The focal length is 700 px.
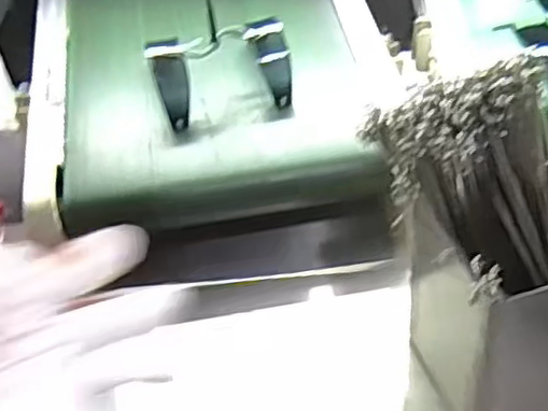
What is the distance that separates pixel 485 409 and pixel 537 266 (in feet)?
0.467

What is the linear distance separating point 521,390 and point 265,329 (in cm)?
28.1

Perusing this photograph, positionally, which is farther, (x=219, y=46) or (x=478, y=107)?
(x=219, y=46)

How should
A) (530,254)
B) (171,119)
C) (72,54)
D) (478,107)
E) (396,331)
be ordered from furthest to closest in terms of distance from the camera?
1. (72,54)
2. (171,119)
3. (396,331)
4. (530,254)
5. (478,107)

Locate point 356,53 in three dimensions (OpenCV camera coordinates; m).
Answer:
(0.119, -0.218, 0.999)

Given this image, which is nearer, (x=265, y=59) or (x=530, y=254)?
(x=530, y=254)

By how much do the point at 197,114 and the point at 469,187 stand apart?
1.480ft

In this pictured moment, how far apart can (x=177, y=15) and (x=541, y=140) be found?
1.984 ft

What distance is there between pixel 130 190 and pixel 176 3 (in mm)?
372

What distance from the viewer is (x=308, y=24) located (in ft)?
3.433

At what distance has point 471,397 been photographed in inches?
25.79

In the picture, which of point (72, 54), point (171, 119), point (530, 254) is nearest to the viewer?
point (530, 254)

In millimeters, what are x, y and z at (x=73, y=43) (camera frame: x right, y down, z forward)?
(-290, -236, 1039)

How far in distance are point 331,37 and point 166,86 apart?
10.55 inches

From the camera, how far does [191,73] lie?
912 mm

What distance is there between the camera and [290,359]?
79.9cm

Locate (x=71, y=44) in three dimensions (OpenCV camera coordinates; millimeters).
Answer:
(-293, -234, 1038)

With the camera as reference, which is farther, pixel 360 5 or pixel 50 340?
pixel 360 5

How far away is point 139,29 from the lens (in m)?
1.053

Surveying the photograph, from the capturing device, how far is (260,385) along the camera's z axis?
78.5 centimetres

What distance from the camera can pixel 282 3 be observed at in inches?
42.44

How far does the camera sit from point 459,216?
0.583 m

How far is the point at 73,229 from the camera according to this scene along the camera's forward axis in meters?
0.824
